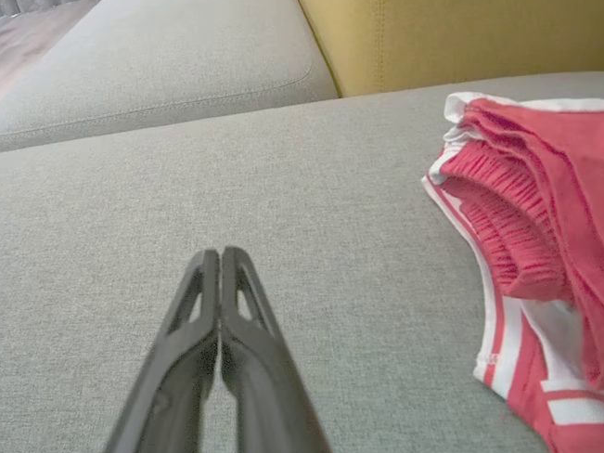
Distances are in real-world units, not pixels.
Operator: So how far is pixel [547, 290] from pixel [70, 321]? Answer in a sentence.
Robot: Pixel [547, 290] and pixel [70, 321] are 23.6 centimeters apart.
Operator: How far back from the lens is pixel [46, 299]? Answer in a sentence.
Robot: From the look of it, pixel [46, 299] is 25.9 centimeters from the camera.
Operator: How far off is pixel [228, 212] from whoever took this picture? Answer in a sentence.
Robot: From the lens, pixel [228, 212] is about 31.1 centimeters away.
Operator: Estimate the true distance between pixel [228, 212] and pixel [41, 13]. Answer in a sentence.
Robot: Pixel [41, 13] lies at a distance from pixel [228, 212] of about 378.5 centimeters.
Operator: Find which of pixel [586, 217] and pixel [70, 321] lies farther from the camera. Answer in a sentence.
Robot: When pixel [586, 217] and pixel [70, 321] are compared by camera distance, the farther is pixel [70, 321].
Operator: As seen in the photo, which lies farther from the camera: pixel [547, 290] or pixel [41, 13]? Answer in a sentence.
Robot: Between pixel [547, 290] and pixel [41, 13], the greater distance from the camera belongs to pixel [41, 13].
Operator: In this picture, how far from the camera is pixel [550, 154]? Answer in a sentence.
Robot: The z-distance from the camera to pixel [550, 154] is 19.3 centimeters.
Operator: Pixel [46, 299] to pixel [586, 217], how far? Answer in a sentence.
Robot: From pixel [46, 299] to pixel [586, 217] it is 27.2 centimeters.
